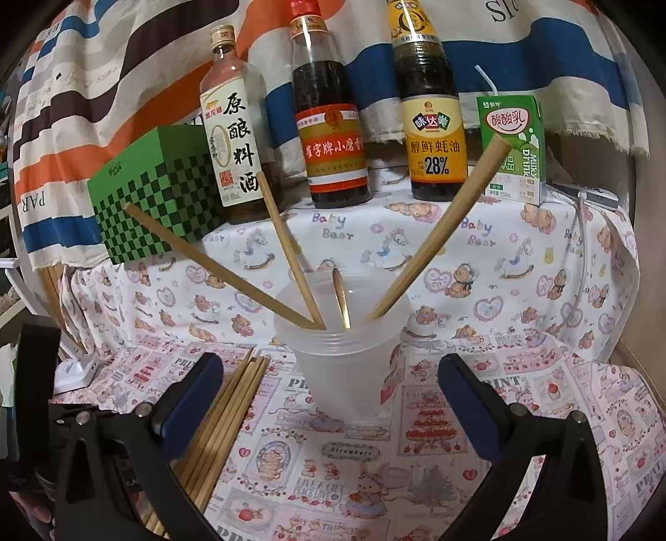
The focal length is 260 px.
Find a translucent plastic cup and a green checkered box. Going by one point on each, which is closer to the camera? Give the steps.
Translucent plastic cup: pixel (350, 371), depth ≈ 15.4 cm
Green checkered box: pixel (165, 173), depth ≈ 19.3 cm
Compare the depths: 15.4 < 19.3
Closer to the camera: translucent plastic cup
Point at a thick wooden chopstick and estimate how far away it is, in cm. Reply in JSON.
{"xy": [498, 149], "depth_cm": 6.2}
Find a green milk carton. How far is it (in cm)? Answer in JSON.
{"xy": [514, 117], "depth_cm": 15.2}
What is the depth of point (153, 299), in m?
0.304
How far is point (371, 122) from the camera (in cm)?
23.6
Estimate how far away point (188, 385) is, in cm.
7.7
